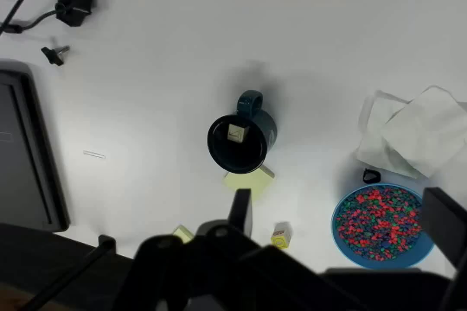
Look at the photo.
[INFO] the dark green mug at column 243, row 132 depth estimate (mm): 518
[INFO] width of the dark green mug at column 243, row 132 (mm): 88
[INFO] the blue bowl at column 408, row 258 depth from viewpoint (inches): 22.5
